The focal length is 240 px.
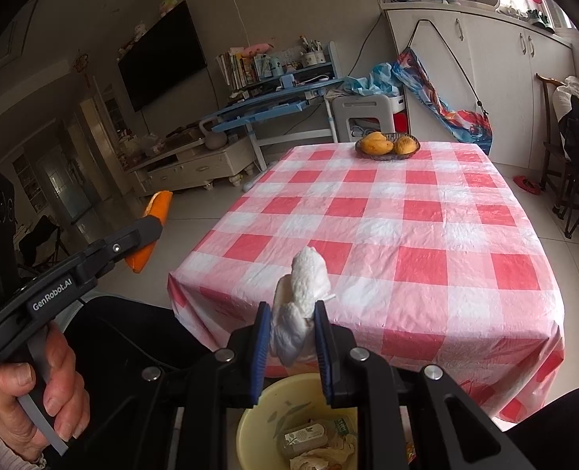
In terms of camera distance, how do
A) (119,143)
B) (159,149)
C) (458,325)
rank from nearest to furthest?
1. (458,325)
2. (159,149)
3. (119,143)

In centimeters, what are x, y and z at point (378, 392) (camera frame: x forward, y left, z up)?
(5.4, -2.5, -4.4)

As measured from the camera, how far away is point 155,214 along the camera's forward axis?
0.15 m

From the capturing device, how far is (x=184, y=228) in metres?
1.46

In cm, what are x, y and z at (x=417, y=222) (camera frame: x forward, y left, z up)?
(27.3, -15.9, 1.8)

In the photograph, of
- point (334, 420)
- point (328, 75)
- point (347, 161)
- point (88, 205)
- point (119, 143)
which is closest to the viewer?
point (334, 420)

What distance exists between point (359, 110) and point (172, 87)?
5.624 feet

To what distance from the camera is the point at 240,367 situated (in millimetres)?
71

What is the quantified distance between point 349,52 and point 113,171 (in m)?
3.75

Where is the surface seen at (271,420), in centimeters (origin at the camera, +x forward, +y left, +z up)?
(32.9, 3.2, -32.1)

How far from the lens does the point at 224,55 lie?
4.008 ft

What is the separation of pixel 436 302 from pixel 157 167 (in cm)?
242.6

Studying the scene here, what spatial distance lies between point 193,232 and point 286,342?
1.39 metres

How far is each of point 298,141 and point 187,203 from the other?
96.5 centimetres

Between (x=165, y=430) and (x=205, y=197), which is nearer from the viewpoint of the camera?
(x=165, y=430)

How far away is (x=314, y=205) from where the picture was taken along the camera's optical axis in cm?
36.8

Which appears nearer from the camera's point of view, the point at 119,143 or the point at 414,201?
the point at 414,201

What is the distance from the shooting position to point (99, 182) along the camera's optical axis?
335.6cm

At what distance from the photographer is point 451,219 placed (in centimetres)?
25.8

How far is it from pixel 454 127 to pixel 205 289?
127.6 cm

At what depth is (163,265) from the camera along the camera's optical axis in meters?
1.21

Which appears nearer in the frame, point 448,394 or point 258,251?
point 448,394

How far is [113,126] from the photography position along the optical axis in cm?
236.5
